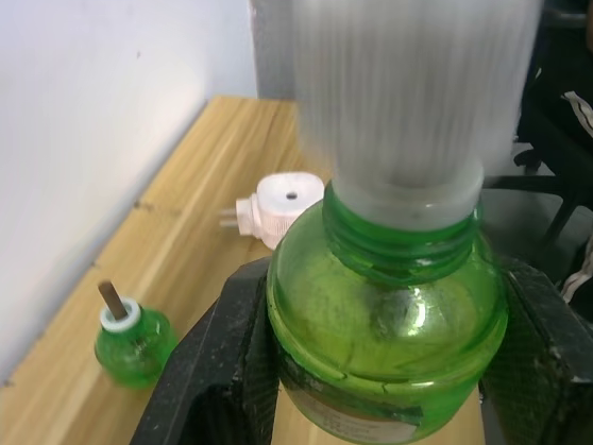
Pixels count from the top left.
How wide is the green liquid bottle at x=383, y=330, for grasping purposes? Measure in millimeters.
40 millimeters
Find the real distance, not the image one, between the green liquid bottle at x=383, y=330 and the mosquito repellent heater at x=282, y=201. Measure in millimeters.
273 millimeters
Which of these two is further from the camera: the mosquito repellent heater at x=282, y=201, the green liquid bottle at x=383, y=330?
the mosquito repellent heater
